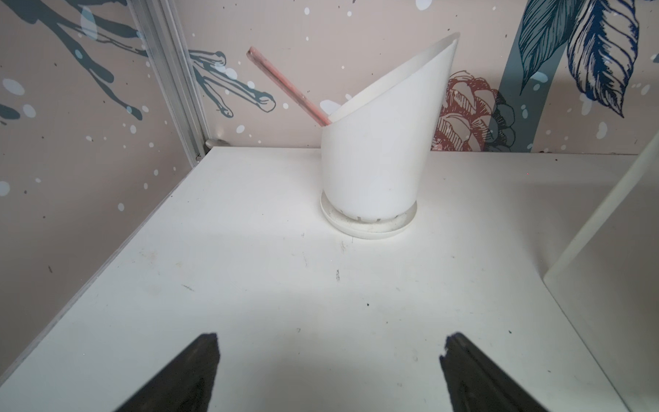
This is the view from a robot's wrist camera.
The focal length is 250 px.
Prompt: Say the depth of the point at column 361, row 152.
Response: 21.3 cm.

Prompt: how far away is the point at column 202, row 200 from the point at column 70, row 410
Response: 21.8 cm.

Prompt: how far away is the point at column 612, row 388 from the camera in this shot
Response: 17.0 cm.

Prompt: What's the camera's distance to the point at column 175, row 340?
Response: 20.2 cm.

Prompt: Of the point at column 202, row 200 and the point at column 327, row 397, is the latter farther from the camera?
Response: No.

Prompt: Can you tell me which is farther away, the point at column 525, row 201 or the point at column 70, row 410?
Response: The point at column 525, row 201.

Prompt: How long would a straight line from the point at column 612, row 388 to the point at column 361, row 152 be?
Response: 23.8 cm.

